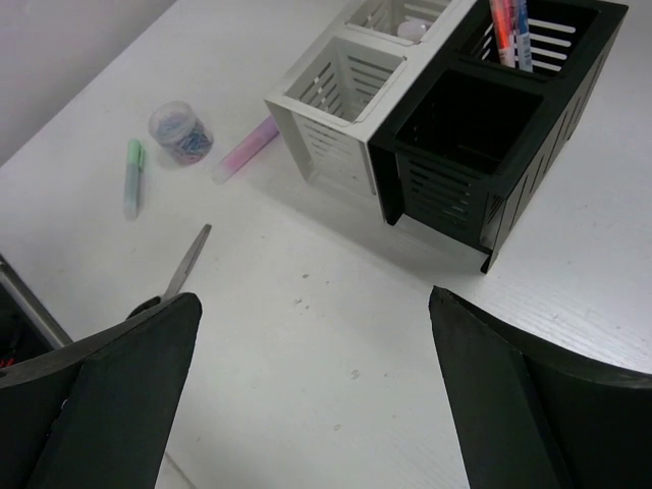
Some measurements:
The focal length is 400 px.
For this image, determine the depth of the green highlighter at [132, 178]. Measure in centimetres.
51.0cm
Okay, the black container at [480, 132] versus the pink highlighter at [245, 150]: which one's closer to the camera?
the black container
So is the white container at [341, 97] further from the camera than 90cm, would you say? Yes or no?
no
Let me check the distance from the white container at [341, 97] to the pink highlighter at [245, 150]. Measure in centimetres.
14.0cm
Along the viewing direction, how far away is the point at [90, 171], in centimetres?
55.4cm
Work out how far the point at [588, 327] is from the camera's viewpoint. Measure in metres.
0.323m
